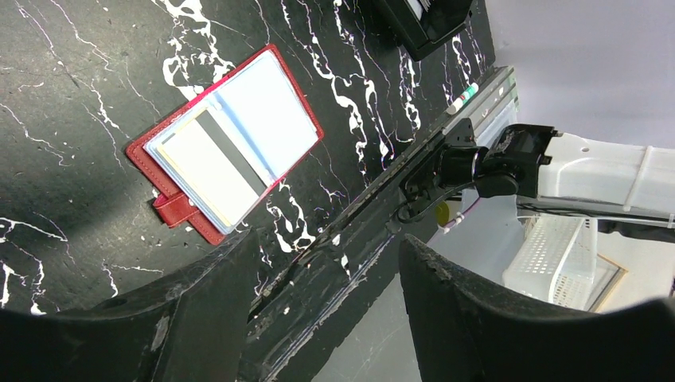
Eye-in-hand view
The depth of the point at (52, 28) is 21 centimeters.
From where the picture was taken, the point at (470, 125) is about 56 centimeters away.
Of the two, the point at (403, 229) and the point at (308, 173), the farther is the point at (403, 229).
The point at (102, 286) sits 24 centimeters from the camera.
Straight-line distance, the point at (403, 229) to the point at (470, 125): 22 centimeters.
